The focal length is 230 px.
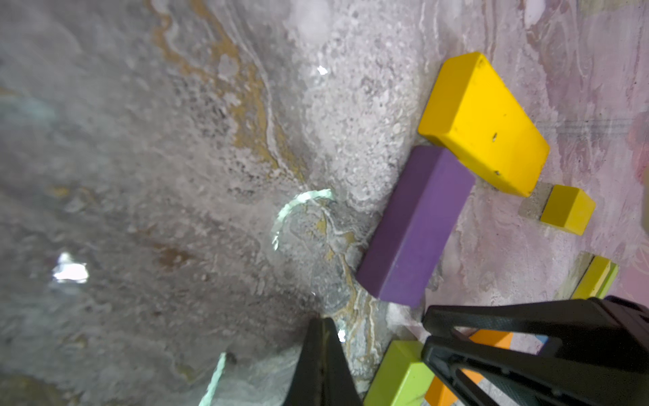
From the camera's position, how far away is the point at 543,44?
0.413 ft

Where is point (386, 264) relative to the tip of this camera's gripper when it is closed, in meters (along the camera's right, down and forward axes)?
(0.025, -0.027, -0.007)

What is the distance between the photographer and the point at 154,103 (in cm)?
5.4

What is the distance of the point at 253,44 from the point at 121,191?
0.157 feet

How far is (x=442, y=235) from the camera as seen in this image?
97mm

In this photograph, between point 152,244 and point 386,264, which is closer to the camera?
point 152,244

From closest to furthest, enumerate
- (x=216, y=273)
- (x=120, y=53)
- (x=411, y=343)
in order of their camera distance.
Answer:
(x=120, y=53)
(x=216, y=273)
(x=411, y=343)

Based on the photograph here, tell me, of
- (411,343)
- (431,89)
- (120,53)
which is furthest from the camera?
(411,343)

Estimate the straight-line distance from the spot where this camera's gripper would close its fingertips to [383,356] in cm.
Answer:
5.7

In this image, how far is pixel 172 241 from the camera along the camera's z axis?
0.206ft

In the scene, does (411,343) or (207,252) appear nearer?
(207,252)

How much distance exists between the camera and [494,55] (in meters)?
0.11

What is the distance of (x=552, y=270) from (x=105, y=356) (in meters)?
0.35

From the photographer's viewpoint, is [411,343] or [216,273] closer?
[216,273]

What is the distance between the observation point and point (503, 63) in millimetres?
113

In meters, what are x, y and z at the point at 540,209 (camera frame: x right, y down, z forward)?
(0.177, 0.007, 0.183)

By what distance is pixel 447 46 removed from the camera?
0.09 meters

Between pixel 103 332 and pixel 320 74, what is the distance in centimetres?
9.1

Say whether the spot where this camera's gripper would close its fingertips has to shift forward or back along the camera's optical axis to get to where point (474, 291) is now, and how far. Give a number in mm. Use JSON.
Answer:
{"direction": "forward", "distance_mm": 66}

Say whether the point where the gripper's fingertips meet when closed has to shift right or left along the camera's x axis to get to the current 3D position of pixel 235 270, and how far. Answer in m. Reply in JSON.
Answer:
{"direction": "left", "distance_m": 0.028}

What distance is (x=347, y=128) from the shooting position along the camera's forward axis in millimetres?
80

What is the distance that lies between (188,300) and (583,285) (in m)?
0.47

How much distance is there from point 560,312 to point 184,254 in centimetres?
17.0

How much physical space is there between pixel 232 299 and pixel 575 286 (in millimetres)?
445

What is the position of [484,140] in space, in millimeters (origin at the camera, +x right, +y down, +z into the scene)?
(68, -23, 95)

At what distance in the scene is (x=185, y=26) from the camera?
5.3cm

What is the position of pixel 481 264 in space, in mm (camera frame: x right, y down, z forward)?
(110, 42, 156)
